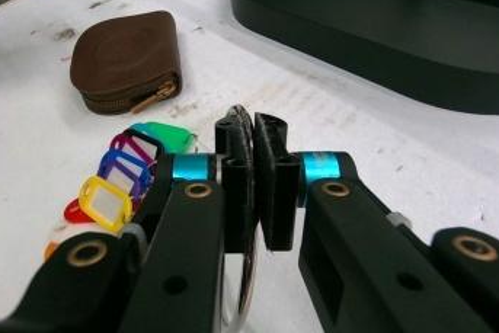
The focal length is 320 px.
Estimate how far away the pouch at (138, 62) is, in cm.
24.7
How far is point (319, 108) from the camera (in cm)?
21.2
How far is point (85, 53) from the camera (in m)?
0.26
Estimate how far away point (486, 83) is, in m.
0.17
